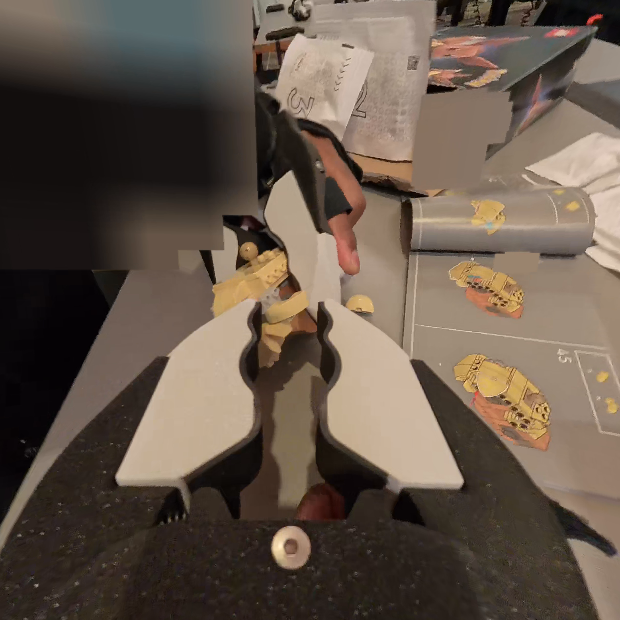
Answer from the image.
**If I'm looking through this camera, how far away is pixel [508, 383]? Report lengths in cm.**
20.5

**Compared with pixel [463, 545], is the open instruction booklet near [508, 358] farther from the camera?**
Yes.

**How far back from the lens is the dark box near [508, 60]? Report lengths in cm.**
40.2

